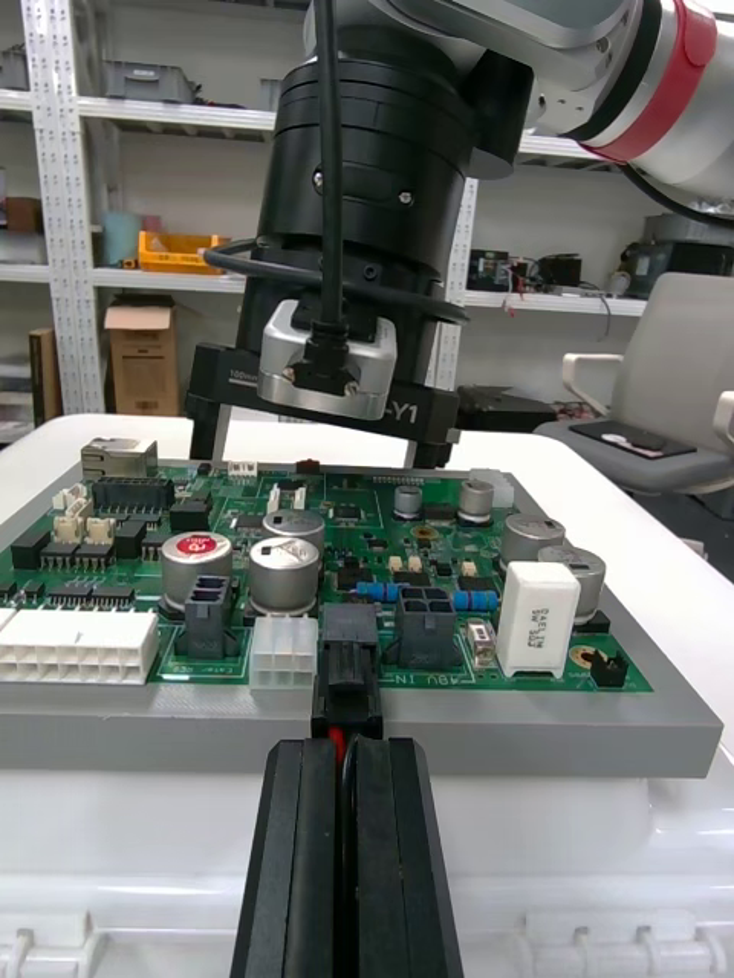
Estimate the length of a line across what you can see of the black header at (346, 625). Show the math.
Physical span ≈ 1.2 cm
Endpoints: (321, 625), (376, 625)
Apparent span = 376 − 321 = 55 px
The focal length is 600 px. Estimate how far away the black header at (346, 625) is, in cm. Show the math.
Depth = focal length × physical span ÷ apparent span = 600 × 1.2 ÷ 55 = 13.1 cm
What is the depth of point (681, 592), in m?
0.49
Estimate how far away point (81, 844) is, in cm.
13.6
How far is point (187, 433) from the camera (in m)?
0.82
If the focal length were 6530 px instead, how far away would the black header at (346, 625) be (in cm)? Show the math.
Depth = focal length × physical span ÷ apparent span = 6530 × 1.2 ÷ 55 = 142.5 cm
